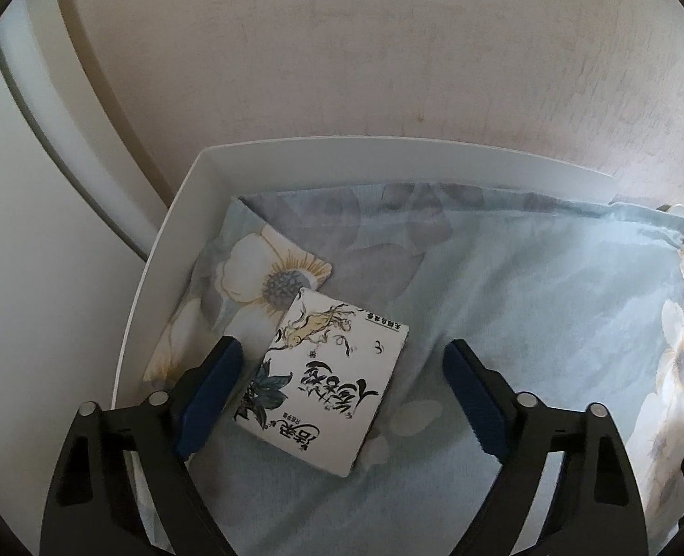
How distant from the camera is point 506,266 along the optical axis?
5.56 inches

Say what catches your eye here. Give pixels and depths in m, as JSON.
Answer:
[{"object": "pale blue floral cloth", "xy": [504, 305], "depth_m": 0.133}]

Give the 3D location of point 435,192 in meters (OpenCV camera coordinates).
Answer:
(0.056, -0.051, 0.157)

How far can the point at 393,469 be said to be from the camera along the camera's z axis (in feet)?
0.338

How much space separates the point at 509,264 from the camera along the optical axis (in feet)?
0.465

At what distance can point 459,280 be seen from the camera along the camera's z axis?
0.139 metres

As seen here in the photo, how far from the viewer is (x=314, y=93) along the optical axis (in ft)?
0.446

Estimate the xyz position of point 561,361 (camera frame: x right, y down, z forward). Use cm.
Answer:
(12.3, 4.6, 11.7)

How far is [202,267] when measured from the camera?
15.3 cm

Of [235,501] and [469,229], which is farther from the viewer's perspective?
[469,229]

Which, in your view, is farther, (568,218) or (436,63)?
(568,218)

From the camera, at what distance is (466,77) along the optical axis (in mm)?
121

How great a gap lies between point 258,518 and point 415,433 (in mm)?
86

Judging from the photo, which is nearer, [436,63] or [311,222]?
[436,63]

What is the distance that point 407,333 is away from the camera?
128mm

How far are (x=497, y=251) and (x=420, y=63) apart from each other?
116 millimetres

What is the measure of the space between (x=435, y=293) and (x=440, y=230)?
1.59 inches
